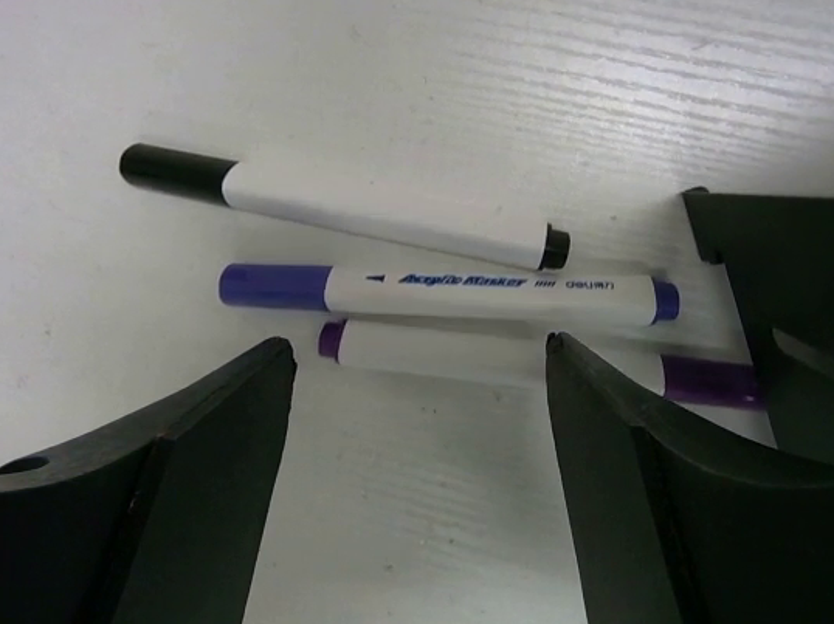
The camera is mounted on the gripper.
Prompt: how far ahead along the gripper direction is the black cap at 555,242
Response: 2.6 cm

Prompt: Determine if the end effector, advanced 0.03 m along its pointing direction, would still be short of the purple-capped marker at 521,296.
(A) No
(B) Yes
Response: A

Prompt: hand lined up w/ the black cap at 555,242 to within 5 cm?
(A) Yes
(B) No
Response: A

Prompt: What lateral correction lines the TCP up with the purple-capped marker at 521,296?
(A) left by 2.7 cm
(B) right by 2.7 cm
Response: B

